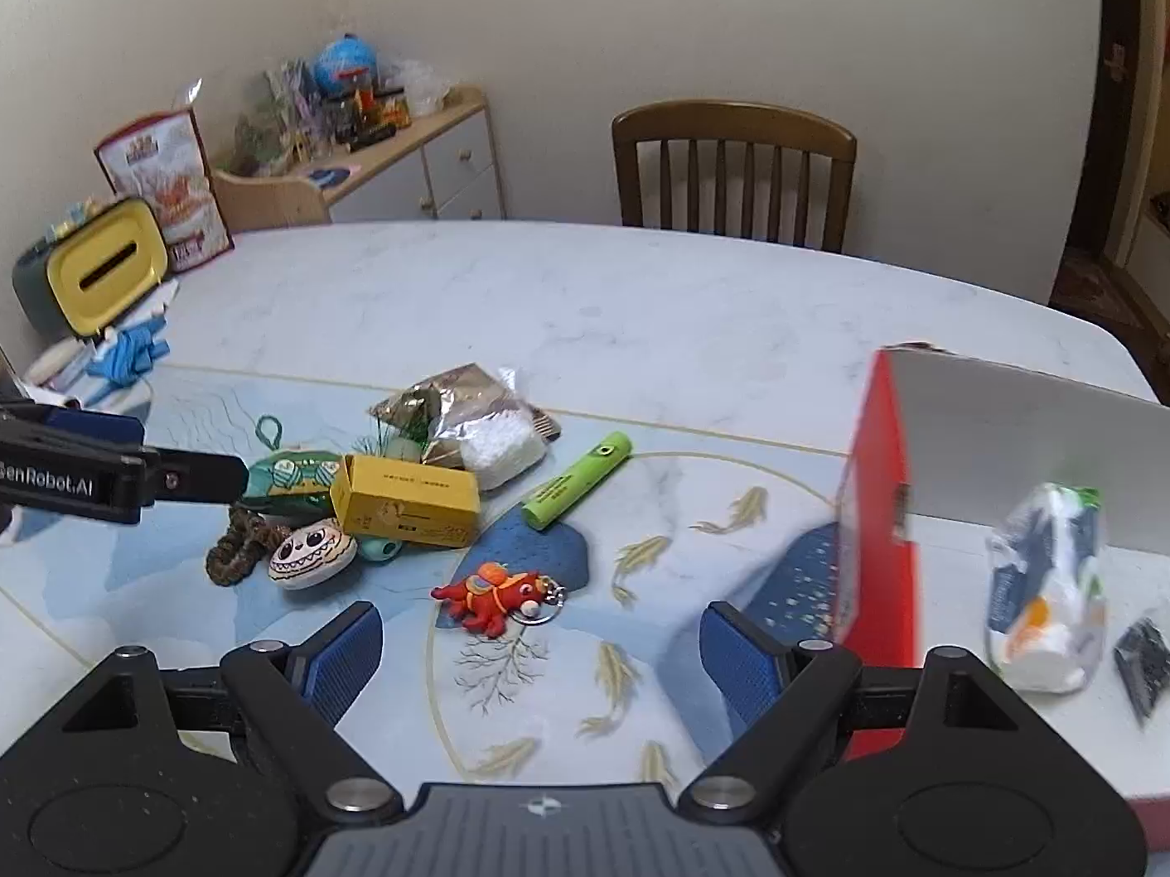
To centre the yellow box at pixel (x=379, y=496) by trimming the frame, which side should I trim, left or right?
Right
Suppose two grippers wait at opposite side edges of the image. Which one, right or left, has the longer reach to the yellow box at pixel (x=379, y=496)?
Right
